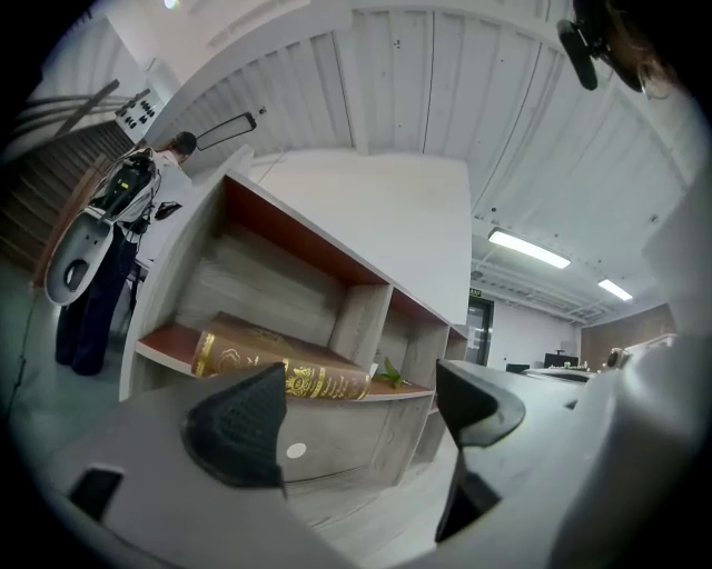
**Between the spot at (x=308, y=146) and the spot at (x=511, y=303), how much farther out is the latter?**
About 1.44 m

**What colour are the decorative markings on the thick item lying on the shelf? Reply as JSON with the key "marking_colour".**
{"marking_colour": "gold"}

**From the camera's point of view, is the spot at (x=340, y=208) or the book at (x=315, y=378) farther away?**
The spot at (x=340, y=208)

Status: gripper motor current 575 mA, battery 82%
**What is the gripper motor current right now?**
The gripper motor current is 575 mA.

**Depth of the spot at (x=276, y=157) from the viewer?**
About 1.64 m

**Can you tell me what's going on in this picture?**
A gripper's two dark-padded fingers are reaching toward a wood-grain shelf holding a thick brown book with gold decoration, while a person stands to the left in a white-walled room.

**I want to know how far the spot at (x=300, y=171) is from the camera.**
About 1.41 m

